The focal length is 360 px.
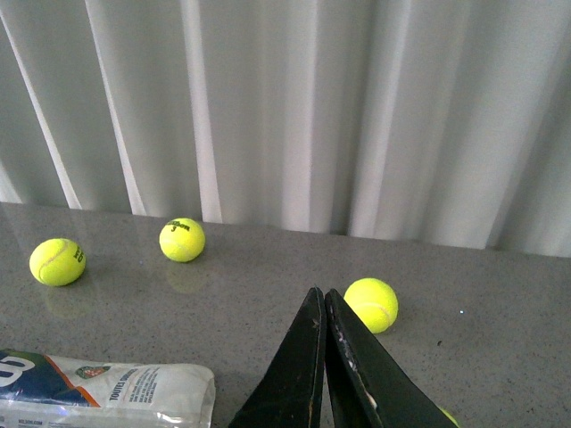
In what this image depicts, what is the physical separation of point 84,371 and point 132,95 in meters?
0.433

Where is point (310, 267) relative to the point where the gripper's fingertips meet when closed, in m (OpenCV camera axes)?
(0.031, 0.057, 0.472)

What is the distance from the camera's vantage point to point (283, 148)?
0.610 m

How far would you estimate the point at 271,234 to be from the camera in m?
0.659

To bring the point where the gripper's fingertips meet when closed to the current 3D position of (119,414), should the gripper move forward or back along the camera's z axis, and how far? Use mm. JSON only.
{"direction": "forward", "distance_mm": 173}

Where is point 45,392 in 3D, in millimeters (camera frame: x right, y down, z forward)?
(-192, 139, 281)

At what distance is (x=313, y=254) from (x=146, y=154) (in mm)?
346

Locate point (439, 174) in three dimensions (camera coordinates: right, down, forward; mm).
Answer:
(259, -74, 597)

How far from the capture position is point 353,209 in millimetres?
648

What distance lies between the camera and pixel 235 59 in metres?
0.540

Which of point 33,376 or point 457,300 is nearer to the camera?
point 33,376

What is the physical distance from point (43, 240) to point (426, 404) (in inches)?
28.51

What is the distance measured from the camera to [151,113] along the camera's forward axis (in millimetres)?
604

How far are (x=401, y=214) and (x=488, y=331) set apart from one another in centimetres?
23.7

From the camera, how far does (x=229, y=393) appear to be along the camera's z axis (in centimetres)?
37.7

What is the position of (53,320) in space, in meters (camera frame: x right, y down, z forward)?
(-0.307, 0.135, 0.464)

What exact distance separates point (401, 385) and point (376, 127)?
0.526m

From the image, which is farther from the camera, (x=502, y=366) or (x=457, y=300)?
(x=457, y=300)

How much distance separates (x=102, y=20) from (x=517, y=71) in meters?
0.585

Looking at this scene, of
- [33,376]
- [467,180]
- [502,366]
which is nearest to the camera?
[33,376]

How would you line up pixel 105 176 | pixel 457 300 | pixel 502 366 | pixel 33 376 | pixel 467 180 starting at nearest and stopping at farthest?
pixel 33 376 < pixel 502 366 < pixel 457 300 < pixel 467 180 < pixel 105 176

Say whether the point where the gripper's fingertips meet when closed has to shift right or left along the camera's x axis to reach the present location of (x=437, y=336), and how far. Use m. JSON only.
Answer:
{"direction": "right", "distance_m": 0.187}

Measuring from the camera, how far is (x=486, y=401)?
376 millimetres

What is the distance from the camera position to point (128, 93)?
1.862ft

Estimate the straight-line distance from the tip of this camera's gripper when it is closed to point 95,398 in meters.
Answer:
0.270

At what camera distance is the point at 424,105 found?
0.528 metres

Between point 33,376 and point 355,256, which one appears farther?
point 355,256
